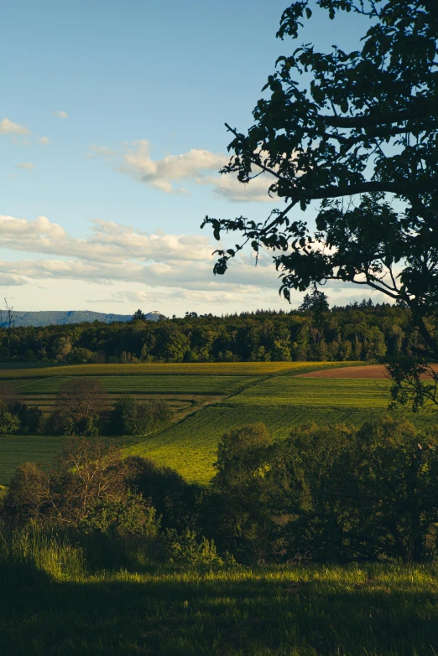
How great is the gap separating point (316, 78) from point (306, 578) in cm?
697

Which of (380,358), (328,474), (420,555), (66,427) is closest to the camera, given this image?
(380,358)

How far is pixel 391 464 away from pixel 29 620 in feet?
53.7

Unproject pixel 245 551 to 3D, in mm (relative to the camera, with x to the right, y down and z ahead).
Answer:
(1329, 11262, 29453)

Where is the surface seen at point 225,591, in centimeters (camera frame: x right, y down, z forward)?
(7, 302, 671)

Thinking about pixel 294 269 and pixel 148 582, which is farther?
pixel 294 269

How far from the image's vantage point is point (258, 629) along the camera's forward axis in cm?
546

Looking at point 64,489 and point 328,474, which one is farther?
point 64,489

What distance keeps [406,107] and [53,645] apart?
298 inches

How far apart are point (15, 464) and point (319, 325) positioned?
51814 mm

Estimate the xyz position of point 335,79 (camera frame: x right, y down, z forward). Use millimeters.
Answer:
(1666, -3572, 8398)

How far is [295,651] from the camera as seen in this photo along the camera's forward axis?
15.6ft

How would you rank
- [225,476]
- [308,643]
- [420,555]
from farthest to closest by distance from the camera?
[225,476] → [420,555] → [308,643]

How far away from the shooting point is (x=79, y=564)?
764cm

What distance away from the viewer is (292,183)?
314 inches

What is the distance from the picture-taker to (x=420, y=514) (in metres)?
18.1

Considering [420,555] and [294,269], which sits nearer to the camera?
[294,269]

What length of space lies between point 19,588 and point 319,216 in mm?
5613

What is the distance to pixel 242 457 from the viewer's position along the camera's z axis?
45.9 m

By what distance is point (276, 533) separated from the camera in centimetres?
1808

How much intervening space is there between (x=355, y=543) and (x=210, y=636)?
41.3 ft

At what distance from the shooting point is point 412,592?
636 centimetres

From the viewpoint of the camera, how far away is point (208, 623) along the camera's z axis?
5582 mm
